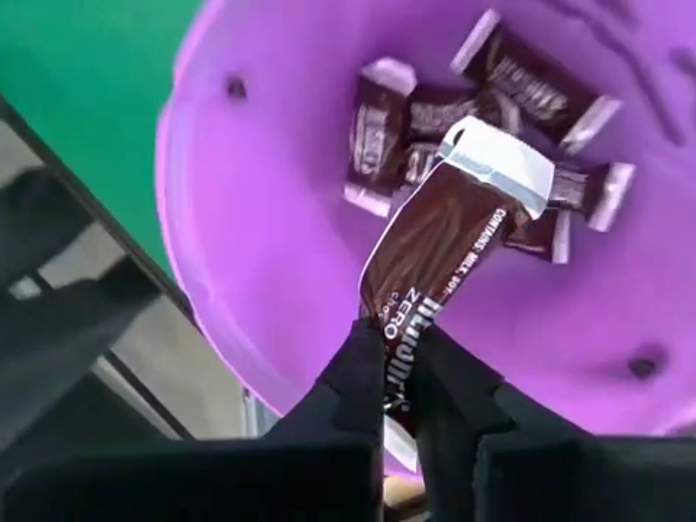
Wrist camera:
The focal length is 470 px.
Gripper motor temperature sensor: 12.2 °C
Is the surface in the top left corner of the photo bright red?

No, the surface in the top left corner is green.

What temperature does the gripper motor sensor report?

12.2 °C

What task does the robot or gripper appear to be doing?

Moving wrapped candy with a gripper

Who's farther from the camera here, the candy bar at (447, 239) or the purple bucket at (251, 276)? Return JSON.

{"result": "purple bucket"}

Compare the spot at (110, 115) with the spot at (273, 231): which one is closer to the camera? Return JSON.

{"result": "spot at (273, 231)"}

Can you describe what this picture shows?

A black gripper holds a brown-wrapped candy over a purple container with several more brown-wrapped candies inside.

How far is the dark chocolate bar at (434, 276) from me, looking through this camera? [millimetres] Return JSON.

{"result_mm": 96}

